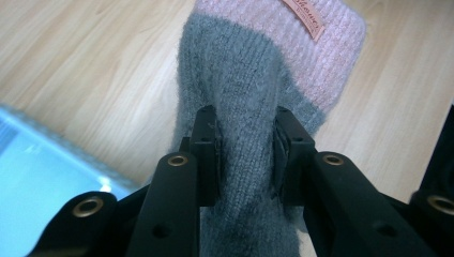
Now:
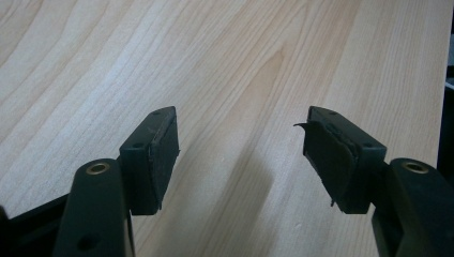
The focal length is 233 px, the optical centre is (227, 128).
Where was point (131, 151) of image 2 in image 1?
on the gripper
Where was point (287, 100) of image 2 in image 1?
[329, 133]
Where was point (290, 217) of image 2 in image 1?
hidden
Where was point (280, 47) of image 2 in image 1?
hidden
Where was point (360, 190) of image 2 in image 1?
on the gripper
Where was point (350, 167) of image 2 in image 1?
on the gripper
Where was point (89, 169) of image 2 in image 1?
on the gripper
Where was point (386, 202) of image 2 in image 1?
on the gripper
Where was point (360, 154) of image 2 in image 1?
on the gripper
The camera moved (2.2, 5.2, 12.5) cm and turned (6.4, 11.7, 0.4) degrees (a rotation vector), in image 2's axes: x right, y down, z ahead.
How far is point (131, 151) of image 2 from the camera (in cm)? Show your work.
Same point in image 1: it moves with the camera, so can't triangulate
Depth by eye ≈ 6.9 cm
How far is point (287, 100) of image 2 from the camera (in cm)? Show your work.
Same point in image 1: (329, 133)
Lens distortion: small
Corrected for the turn = (329, 133) rotated by (-6.4, -11.7, -0.4) degrees = (277, 158)
Disparity in y = 158 - 100 = 58 px
Pixels from centre = 158 - 128 = 30 px
Depth = (focal length × move down - pixels from centre × move ahead) / disparity = (233 × 5.2 - 30 × 12.5) / 58 = (1211.6 - 375) / 58 = 836.6 / 58 = 14.4 cm
